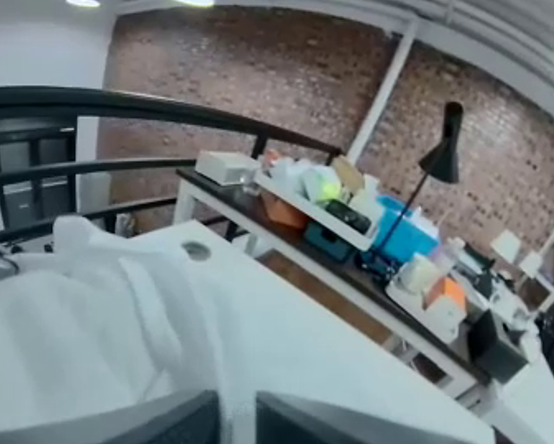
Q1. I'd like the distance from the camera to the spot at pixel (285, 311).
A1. ~39.7 centimetres

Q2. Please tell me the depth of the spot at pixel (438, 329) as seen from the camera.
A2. ~55.5 centimetres

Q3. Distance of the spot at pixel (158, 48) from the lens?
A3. ~369.4 centimetres

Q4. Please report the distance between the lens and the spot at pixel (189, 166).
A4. ~103.0 centimetres

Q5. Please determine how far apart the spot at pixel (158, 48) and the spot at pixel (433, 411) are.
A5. ~526.6 centimetres

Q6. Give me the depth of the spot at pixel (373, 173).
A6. ~261.6 centimetres

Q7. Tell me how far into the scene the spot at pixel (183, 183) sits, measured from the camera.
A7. ~89.8 centimetres

